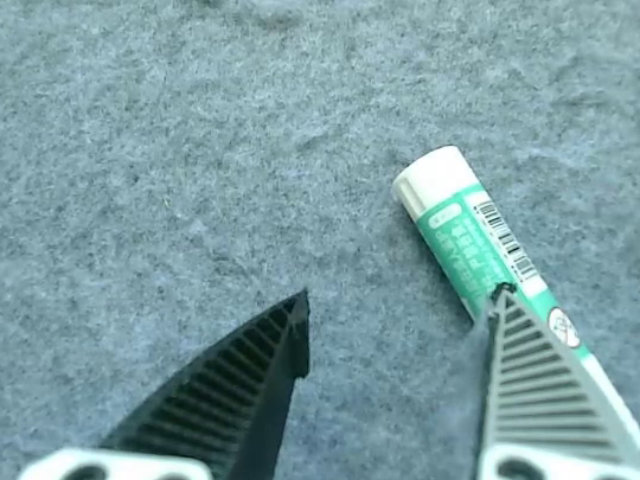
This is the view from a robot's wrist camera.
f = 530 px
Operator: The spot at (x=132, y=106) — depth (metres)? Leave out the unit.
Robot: 0.176
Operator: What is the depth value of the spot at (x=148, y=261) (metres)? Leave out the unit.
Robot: 0.165
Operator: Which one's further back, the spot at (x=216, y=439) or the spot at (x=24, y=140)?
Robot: spot at (x=24, y=140)
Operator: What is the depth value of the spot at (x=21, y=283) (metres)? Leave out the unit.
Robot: 0.174
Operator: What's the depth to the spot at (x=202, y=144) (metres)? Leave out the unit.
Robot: 0.169
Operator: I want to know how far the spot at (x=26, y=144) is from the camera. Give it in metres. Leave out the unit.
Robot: 0.182
